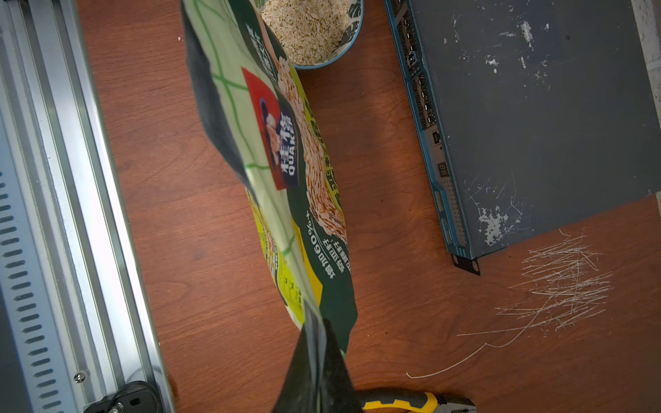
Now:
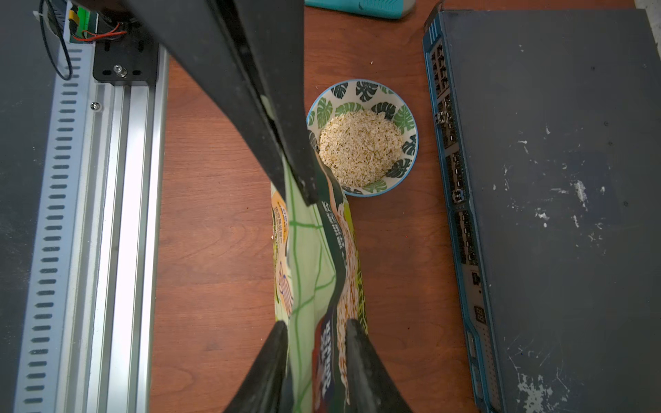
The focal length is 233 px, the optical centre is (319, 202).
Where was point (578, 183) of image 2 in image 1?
[524, 24]
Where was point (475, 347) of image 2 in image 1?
[442, 200]
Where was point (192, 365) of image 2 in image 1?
[184, 275]
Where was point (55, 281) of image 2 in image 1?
[15, 228]
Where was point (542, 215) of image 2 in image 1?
[492, 61]
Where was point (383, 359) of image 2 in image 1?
[362, 232]
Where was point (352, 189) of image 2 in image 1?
[303, 65]
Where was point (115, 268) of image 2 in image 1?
[77, 203]
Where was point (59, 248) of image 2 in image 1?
[7, 195]
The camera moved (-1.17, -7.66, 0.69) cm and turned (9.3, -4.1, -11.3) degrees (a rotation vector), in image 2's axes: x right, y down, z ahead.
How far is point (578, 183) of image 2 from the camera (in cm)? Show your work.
Match in image 1: (524, 24)
Lens distortion: small, but non-square pixels can throw off triangulation
Estimated depth: about 26.8 cm
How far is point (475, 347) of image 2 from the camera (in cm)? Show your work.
Match in image 1: (442, 200)
Lens distortion: small, but non-square pixels can throw off triangulation
Estimated depth: about 26.0 cm
